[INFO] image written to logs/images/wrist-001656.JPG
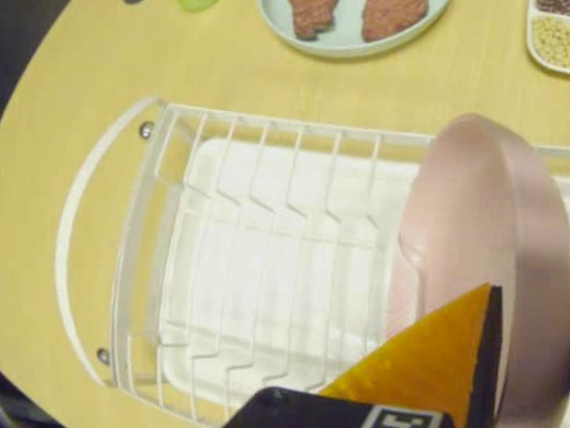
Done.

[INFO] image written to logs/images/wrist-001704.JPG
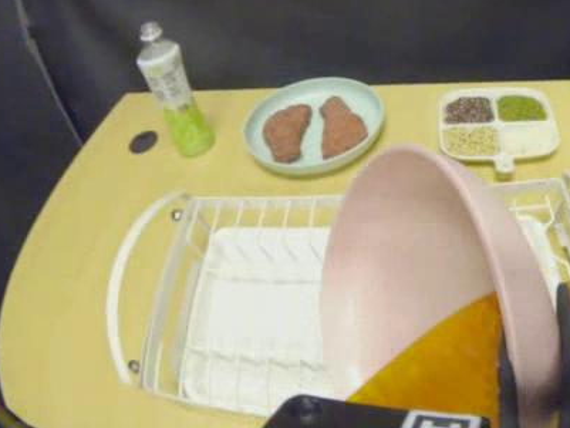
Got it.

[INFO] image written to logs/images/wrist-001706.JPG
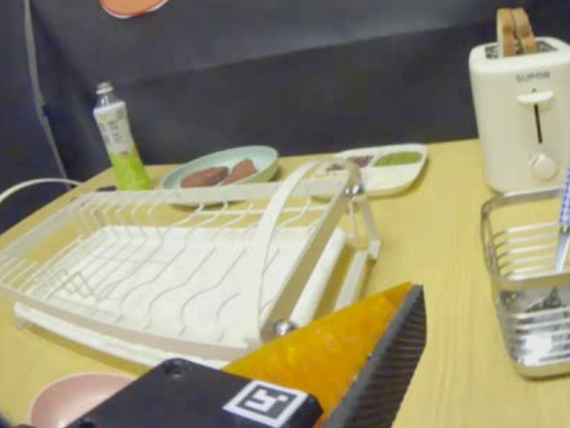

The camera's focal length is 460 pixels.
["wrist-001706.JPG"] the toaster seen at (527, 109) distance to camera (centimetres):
37.7
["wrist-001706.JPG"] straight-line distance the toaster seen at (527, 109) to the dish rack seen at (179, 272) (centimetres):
41.4
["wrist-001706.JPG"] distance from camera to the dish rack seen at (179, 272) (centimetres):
48.9
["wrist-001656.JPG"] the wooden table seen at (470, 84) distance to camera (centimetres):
36.2
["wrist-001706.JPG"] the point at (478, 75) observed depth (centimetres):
39.3
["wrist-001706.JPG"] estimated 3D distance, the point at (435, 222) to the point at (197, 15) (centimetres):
69.2
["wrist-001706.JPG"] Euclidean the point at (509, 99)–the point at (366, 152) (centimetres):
32.7
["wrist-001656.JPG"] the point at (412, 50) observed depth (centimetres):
38.9
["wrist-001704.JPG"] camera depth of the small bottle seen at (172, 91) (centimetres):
60.7
